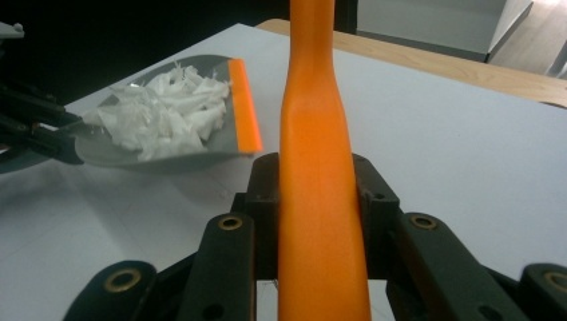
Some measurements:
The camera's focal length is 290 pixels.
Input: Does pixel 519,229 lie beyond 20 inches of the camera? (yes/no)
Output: No.
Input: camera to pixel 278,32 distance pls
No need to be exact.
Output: About 23 inches.
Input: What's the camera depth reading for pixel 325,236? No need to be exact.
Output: About 3 inches.
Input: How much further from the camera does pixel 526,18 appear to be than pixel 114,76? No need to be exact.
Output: About 49 inches.
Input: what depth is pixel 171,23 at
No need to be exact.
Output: About 21 inches.
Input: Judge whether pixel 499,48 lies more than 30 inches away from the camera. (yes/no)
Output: Yes.
